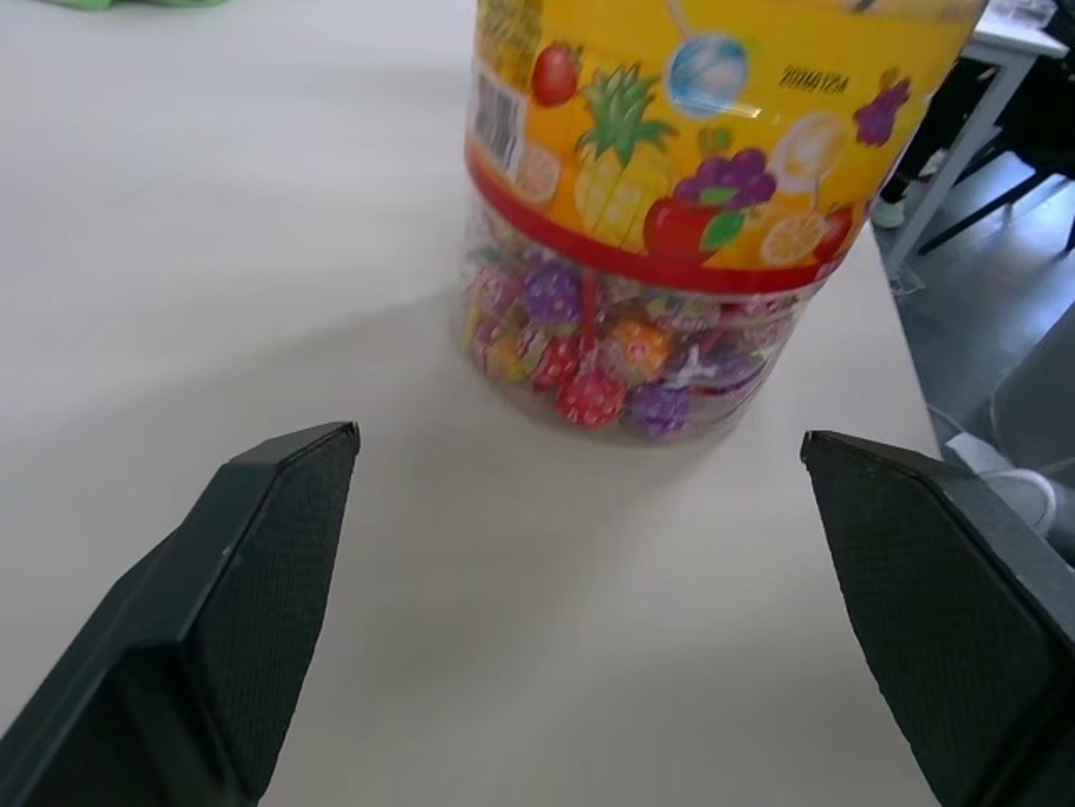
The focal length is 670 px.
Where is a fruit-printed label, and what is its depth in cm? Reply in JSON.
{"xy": [689, 143], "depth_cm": 14.9}
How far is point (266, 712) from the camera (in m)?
0.070
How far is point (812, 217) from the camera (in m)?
0.168
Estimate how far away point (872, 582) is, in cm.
8.4
